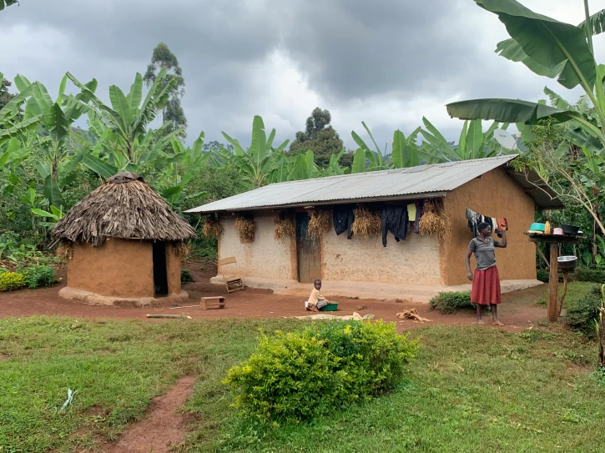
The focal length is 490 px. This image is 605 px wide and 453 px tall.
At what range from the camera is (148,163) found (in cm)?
1501

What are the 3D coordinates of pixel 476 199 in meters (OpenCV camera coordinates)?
(4.15, -0.64, 11.61)

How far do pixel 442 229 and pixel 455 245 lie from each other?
85 centimetres

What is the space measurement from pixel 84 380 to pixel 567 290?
10625mm

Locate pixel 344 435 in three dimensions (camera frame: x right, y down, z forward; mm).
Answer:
(340, 1707, 3965)

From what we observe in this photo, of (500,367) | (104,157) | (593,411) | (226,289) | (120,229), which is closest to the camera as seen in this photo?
(593,411)

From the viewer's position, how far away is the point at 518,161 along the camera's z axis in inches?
337

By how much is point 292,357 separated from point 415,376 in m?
1.75

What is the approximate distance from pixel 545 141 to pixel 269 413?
6304mm

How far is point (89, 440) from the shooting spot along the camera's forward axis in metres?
4.10

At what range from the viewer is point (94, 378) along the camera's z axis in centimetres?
514

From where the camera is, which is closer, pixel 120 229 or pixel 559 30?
pixel 559 30

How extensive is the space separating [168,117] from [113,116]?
22496 millimetres

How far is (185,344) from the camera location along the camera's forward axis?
6.73 meters

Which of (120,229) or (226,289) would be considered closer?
(120,229)

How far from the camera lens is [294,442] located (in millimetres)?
3914

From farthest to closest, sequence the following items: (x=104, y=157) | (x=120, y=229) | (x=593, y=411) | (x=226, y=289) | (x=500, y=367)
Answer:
(x=104, y=157) → (x=226, y=289) → (x=120, y=229) → (x=500, y=367) → (x=593, y=411)

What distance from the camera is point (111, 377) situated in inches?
206

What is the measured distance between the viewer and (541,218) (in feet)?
52.7

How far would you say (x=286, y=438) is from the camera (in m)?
3.99

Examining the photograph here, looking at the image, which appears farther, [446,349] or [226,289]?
[226,289]

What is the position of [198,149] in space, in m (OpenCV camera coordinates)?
(-3.91, -2.88, 18.22)

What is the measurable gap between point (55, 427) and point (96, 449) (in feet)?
1.40
